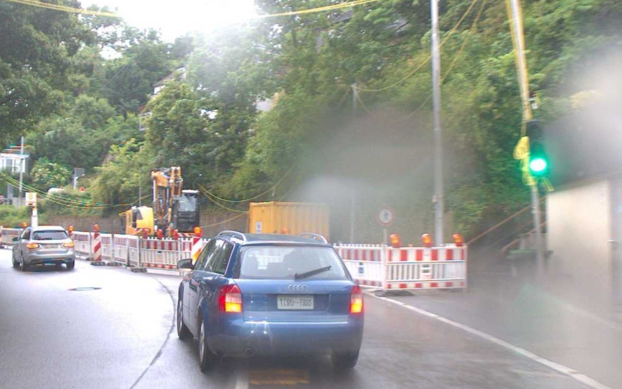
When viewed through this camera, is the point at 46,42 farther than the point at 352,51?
No

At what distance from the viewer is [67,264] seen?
2901 cm

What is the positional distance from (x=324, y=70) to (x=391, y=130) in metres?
13.4

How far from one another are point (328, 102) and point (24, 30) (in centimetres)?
1935

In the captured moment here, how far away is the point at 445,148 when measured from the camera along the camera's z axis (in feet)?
76.1

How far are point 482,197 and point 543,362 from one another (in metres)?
12.1

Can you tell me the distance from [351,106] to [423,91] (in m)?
6.35

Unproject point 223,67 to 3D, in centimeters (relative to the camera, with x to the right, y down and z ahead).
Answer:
(-442, -610, 4277)

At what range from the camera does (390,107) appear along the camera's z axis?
26.3 meters

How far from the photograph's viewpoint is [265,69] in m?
40.2

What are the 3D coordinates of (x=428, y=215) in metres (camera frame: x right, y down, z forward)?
(3.27, 0.57, 23.82)

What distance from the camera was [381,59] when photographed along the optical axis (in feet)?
107

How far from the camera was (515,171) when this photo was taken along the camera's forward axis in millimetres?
22430

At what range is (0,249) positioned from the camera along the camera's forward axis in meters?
48.3

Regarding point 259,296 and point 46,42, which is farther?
point 46,42

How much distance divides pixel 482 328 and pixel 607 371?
3899 mm

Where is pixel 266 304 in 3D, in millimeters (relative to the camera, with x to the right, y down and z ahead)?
(-415, 990, 7965)

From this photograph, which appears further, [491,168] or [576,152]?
[491,168]

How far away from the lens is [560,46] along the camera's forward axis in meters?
24.5

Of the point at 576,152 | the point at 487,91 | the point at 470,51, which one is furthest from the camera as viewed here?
the point at 470,51

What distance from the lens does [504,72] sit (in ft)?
72.0

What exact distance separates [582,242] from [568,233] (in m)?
0.59

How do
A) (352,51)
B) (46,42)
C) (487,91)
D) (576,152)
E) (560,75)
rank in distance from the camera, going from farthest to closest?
(352,51)
(560,75)
(487,91)
(46,42)
(576,152)
